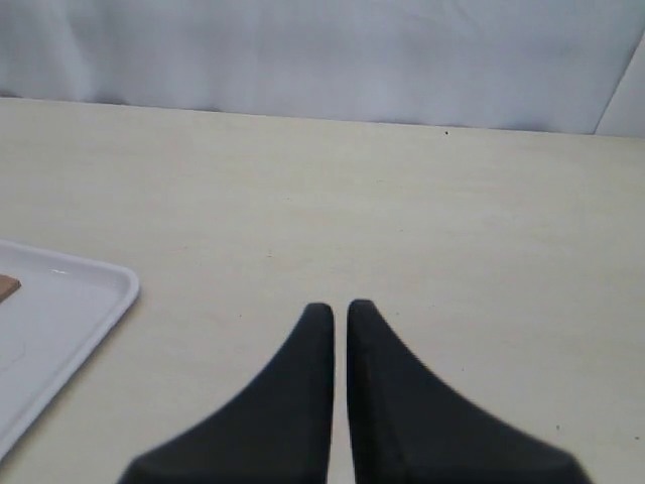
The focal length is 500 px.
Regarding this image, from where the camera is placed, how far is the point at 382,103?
0.682 metres

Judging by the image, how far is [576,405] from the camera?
32.4cm

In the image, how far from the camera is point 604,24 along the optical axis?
605mm

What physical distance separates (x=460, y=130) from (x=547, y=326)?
368 millimetres

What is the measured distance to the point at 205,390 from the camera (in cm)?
32.4

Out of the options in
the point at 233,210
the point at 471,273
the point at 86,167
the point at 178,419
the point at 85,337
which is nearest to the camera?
the point at 178,419

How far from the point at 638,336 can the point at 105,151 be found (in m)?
0.568

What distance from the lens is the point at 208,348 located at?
35.3 cm

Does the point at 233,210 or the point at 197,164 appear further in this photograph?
the point at 197,164

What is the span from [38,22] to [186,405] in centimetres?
58.0

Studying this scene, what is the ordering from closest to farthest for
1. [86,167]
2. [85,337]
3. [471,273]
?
[85,337], [471,273], [86,167]

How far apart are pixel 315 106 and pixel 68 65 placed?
34.2 cm

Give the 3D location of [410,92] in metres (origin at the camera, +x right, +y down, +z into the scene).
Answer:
(0.120, -0.175, 0.670)

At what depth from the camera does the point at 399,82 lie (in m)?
0.663

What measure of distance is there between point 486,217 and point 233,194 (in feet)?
0.862

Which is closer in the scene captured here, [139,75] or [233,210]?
[233,210]

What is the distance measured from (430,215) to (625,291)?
0.179 meters

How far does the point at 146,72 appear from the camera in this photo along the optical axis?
2.235 feet

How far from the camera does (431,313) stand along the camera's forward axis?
388 millimetres

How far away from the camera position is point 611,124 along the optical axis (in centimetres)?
67.8

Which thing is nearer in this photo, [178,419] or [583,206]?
[178,419]

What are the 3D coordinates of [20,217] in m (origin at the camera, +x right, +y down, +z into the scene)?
(-0.286, -0.005, 0.478)

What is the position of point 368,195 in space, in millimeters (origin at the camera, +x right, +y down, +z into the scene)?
(51, -29, 534)
